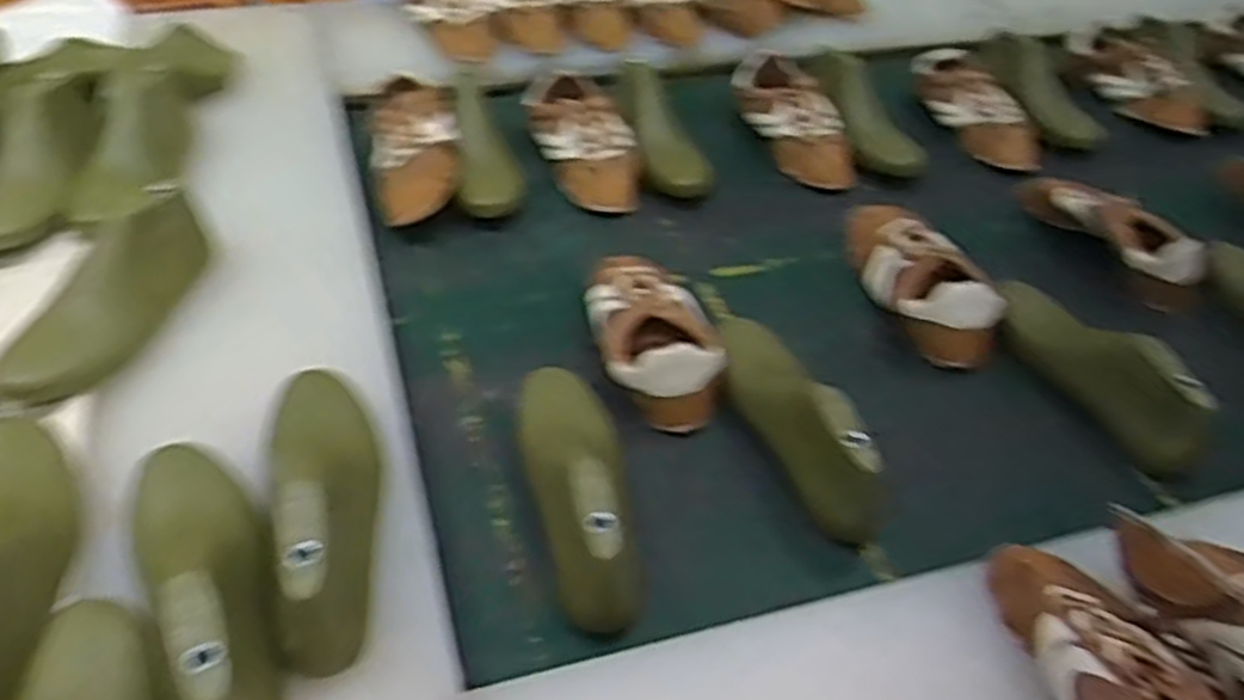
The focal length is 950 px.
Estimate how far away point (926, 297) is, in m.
0.941
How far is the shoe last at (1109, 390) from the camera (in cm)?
87.7
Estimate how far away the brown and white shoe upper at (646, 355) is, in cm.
88.1
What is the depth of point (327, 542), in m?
0.601
